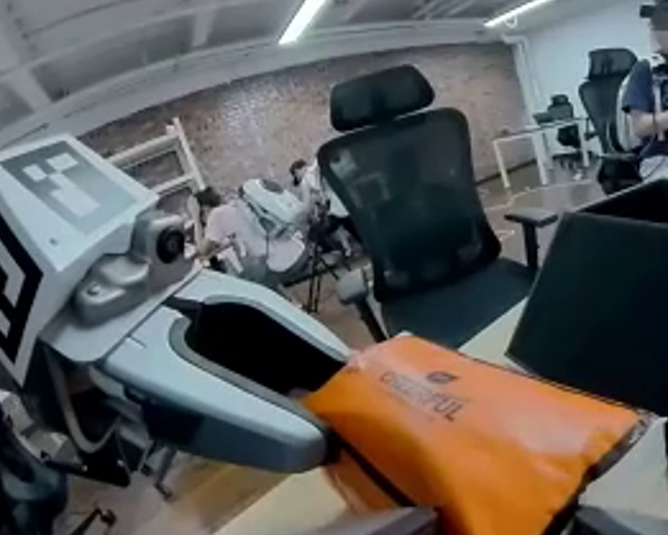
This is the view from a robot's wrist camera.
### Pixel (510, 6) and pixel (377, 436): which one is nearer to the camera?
pixel (377, 436)

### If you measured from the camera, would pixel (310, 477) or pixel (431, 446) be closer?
pixel (431, 446)

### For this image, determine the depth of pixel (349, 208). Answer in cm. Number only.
131.0

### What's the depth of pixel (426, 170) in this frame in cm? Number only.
127.6

